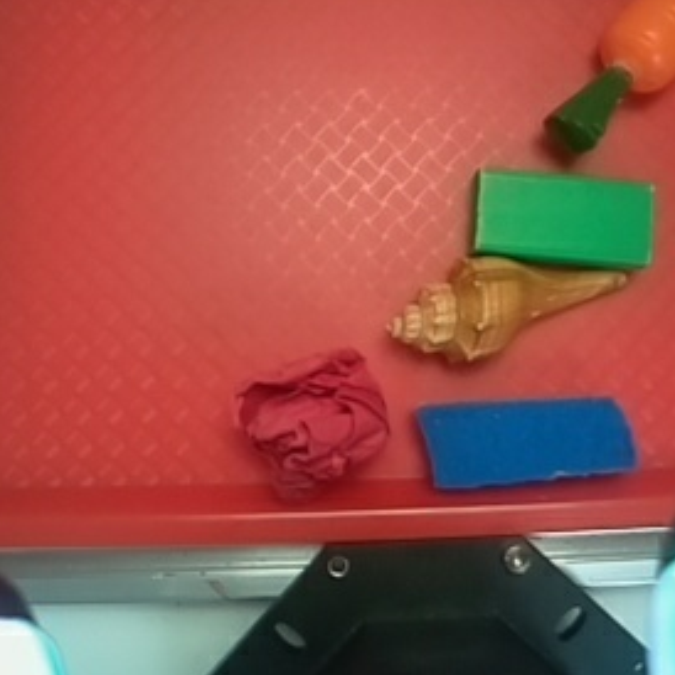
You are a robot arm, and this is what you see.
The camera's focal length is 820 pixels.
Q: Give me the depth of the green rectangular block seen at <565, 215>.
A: 273 millimetres
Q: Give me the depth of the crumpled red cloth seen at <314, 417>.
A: 265 millimetres
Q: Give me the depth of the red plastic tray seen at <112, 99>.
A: 289 millimetres
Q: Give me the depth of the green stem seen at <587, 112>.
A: 270 millimetres
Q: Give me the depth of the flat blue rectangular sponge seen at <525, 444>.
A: 273 millimetres
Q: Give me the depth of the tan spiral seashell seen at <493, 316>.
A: 268 millimetres
